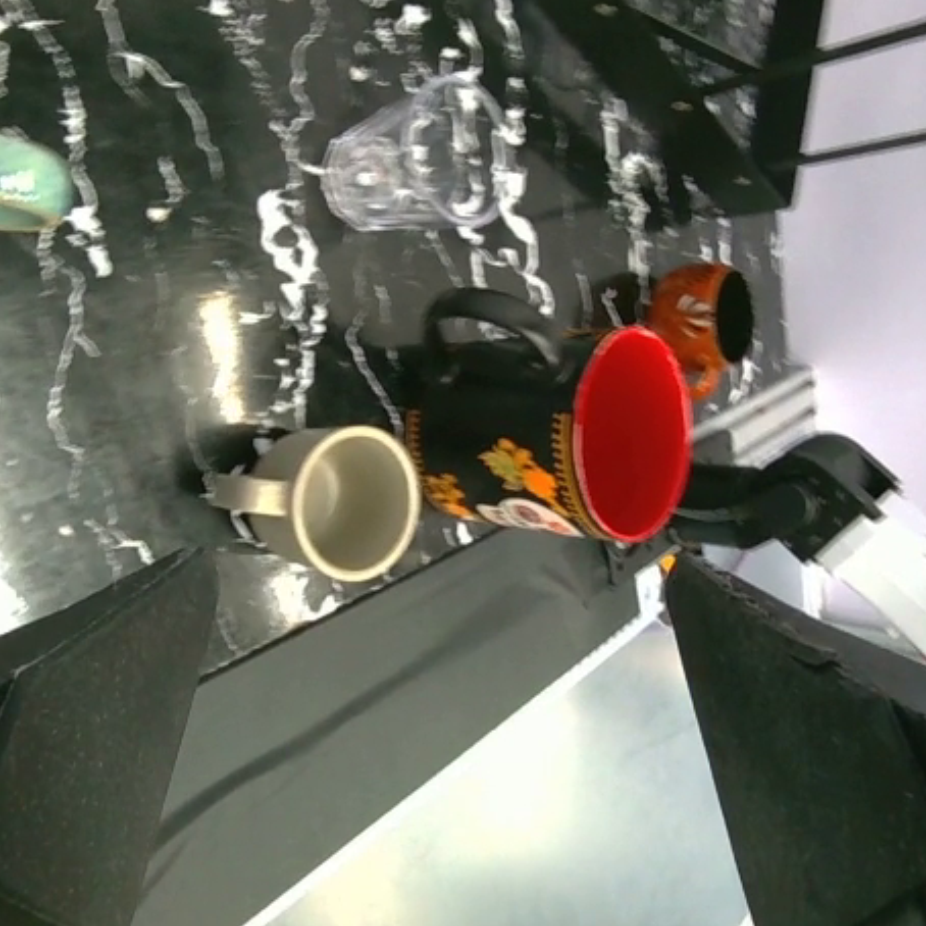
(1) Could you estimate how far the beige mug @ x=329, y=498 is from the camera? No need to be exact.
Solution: Roughly 15in.
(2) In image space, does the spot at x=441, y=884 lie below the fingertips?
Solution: Yes.
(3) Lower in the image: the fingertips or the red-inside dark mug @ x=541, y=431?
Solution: In the image, the fingertips appear lower than the red-inside dark mug @ x=541, y=431.
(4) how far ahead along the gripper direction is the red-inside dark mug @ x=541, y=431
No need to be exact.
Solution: Approximately 6in.
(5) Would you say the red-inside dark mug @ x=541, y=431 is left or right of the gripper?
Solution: Right, judging by the image.
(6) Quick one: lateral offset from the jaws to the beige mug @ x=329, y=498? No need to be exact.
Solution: Approximately 2in to the left.
